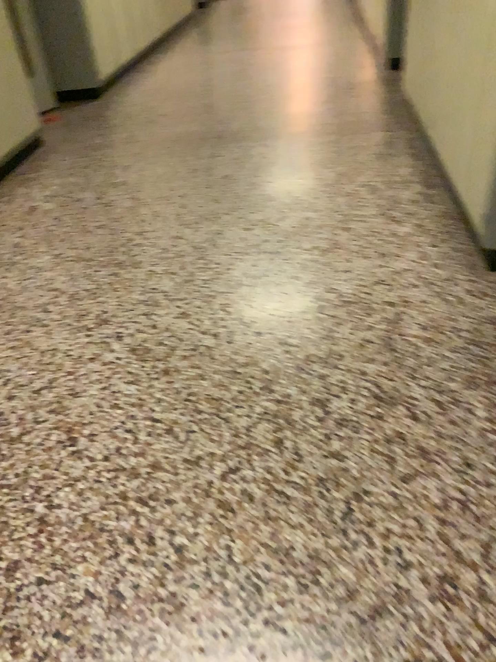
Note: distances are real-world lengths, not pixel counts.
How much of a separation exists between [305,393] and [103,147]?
299cm

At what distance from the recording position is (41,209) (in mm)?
3178

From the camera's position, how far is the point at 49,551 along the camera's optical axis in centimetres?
137

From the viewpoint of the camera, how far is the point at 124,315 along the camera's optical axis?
7.17 ft

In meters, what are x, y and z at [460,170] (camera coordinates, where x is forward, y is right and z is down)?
(2.39, 0.92, -0.66)

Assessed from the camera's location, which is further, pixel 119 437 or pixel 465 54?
pixel 465 54

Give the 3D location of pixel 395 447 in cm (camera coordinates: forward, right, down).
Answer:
(152, 41, 34)

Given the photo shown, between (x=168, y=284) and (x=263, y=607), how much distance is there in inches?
56.6

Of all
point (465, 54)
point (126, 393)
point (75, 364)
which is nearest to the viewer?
point (126, 393)

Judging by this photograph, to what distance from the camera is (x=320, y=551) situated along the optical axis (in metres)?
1.29

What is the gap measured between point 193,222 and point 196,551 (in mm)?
1844

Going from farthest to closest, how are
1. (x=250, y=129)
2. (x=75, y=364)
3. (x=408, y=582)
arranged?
1. (x=250, y=129)
2. (x=75, y=364)
3. (x=408, y=582)

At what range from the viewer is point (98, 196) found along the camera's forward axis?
3.24m

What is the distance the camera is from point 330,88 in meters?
4.81

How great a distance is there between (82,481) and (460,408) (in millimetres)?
1102

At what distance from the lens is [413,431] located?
1.56m

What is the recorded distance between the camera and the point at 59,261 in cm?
262

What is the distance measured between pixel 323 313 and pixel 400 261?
1.62 feet

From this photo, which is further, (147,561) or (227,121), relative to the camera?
(227,121)

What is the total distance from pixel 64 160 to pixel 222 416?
9.34 feet

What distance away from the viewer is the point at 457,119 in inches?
95.7

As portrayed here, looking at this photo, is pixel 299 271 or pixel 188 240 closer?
pixel 299 271

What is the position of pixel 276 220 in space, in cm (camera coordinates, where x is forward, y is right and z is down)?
(277, 15, -52)
